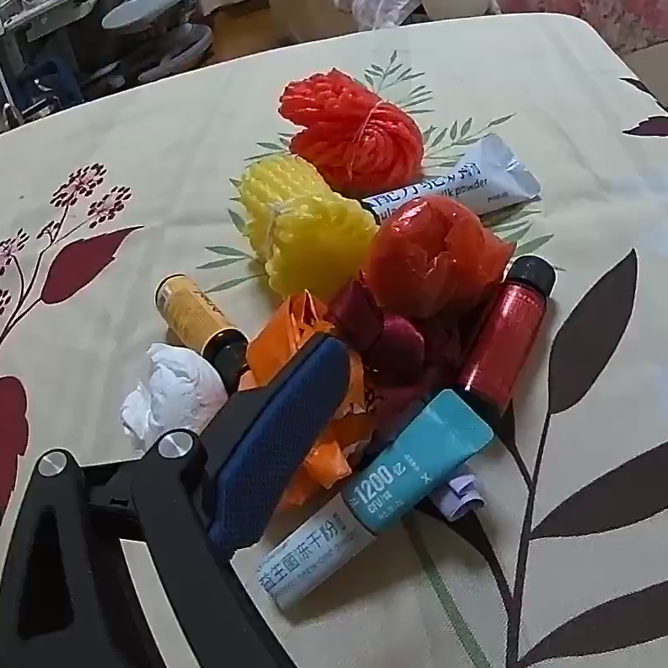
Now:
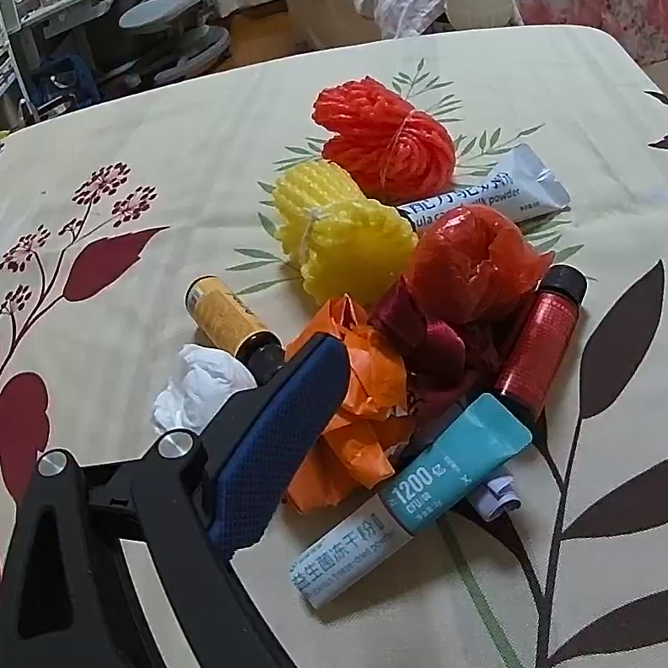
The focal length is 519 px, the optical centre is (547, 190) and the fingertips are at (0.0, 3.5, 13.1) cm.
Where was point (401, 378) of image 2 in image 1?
[358, 375]
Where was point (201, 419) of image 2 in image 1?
[171, 418]
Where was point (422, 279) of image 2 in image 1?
[377, 273]
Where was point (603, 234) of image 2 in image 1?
[573, 224]
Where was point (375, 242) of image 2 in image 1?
[336, 236]
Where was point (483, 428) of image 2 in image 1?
[444, 426]
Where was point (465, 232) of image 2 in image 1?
[421, 224]
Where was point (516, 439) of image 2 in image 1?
[477, 436]
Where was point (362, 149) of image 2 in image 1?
[327, 143]
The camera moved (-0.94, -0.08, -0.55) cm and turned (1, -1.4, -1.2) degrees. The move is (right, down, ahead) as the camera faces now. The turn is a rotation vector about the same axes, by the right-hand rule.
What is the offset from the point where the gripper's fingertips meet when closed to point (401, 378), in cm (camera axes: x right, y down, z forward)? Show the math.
Same point in image 1: (358, 375)
Lens distortion: too large to triangulate
Estimated depth ~ 14.3 cm
Right of the camera ~ -4.4 cm
Down from the camera ~ 5.6 cm
Offset = (right, down, depth) - fingertips = (-4.4, 5.6, 14.3) - (0.0, 3.5, 13.1) = (-4.4, 2.1, 1.2) cm
Is that point where the fingertips would close? no
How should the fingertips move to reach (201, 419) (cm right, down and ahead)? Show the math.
Same point in image 1: (171, 418)
Lens distortion: too large to triangulate
Estimated depth ~ 13.2 cm
Right of the camera ~ -11.5 cm
Down from the camera ~ 7.6 cm
Offset = (right, down, depth) - fingertips = (-11.5, 7.6, 13.2) - (0.0, 3.5, 13.1) = (-11.5, 4.1, 0.1) cm
Is that point where the fingertips would close? no
